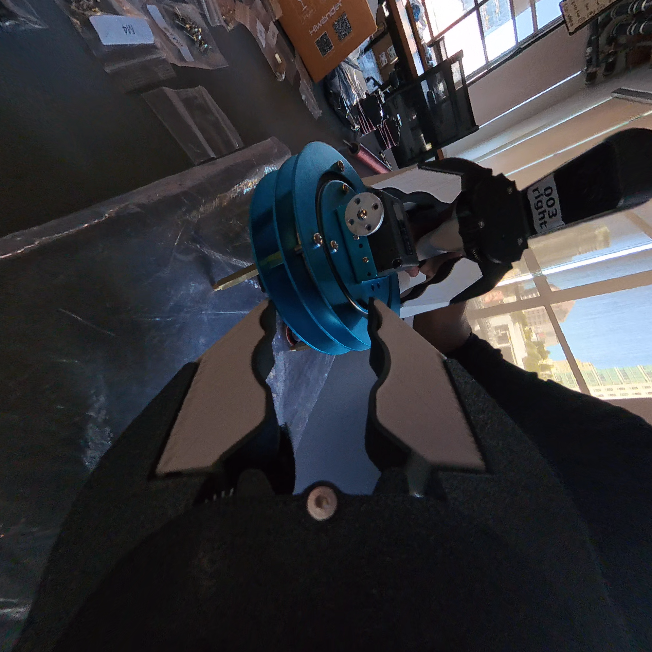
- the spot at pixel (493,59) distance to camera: 449 centimetres.
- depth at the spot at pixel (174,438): 7 centimetres.
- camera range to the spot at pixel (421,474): 6 centimetres.
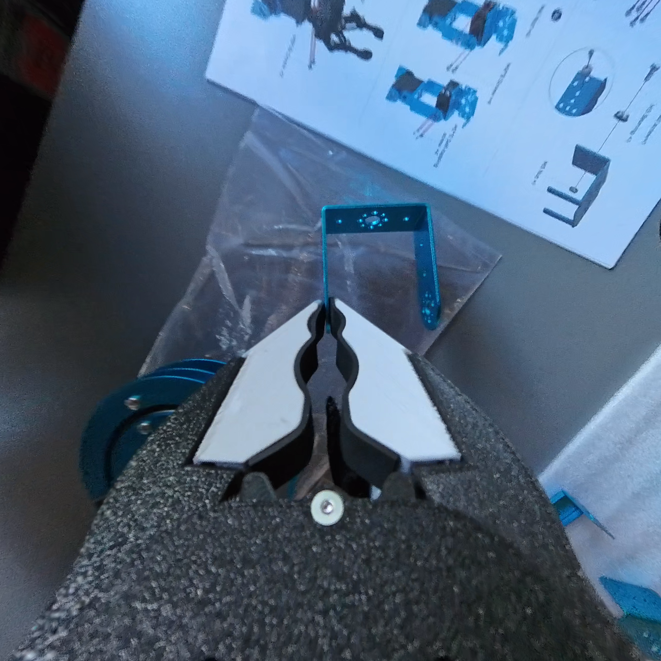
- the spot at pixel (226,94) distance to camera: 18 centimetres.
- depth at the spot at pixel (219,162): 19 centimetres.
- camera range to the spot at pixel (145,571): 4 centimetres.
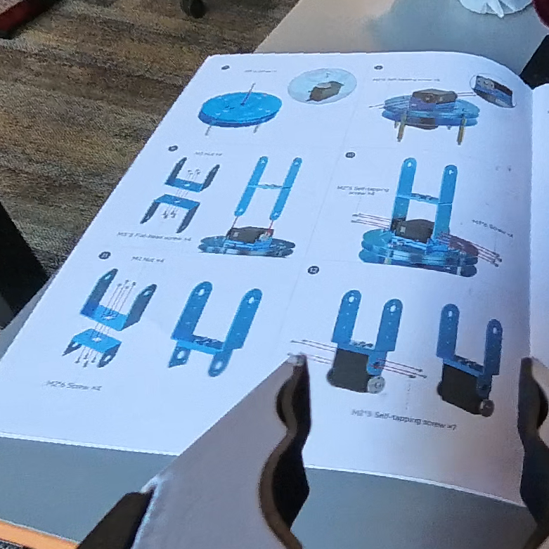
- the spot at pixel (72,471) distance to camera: 21 centimetres.
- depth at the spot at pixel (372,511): 18 centimetres.
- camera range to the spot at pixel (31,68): 211 centimetres.
